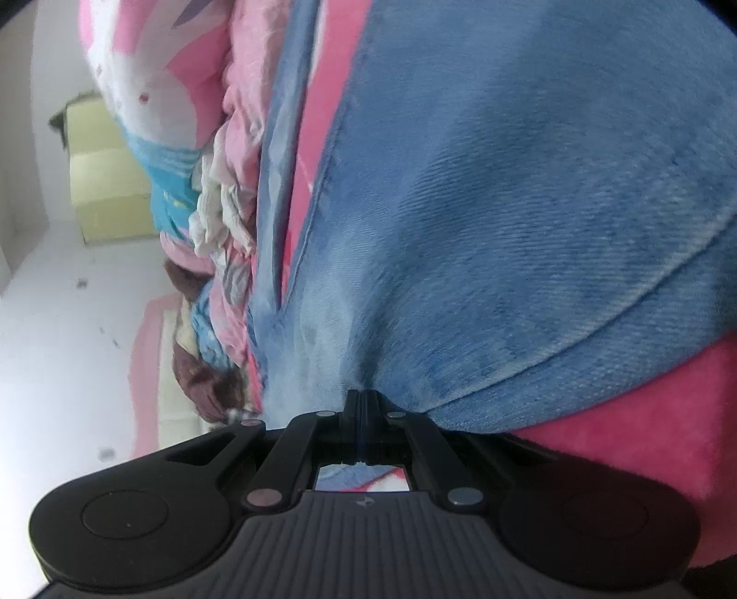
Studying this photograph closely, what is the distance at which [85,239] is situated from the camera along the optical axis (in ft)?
5.920

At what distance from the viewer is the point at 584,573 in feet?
0.105

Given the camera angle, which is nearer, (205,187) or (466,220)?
(466,220)

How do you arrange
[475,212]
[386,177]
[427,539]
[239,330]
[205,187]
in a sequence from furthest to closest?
[239,330] → [205,187] → [386,177] → [475,212] → [427,539]

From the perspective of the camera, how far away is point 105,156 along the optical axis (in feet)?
4.872

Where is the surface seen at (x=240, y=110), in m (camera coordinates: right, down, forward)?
(-0.195, -0.319, 0.443)

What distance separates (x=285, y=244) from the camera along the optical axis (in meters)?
0.365

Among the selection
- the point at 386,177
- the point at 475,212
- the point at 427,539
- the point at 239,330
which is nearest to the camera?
the point at 427,539

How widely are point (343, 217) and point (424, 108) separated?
7.7 cm

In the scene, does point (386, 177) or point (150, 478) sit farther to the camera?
point (386, 177)

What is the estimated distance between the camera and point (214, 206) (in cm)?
63.6

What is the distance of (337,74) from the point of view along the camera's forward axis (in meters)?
0.168

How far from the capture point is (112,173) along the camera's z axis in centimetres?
156.7

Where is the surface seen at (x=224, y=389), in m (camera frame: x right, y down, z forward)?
(-0.471, 0.244, 1.067)

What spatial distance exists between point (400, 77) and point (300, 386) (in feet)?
0.807

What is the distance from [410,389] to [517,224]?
7.0 cm

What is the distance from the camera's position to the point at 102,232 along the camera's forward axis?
5.994 ft

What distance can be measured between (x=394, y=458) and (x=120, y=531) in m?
0.074

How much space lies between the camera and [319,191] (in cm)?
17.3

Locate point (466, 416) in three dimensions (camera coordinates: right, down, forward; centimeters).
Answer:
(2.8, 2.8, 9.1)

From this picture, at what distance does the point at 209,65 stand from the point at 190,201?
0.350 metres

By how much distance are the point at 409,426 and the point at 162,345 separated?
1606mm

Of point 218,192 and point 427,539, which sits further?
point 218,192
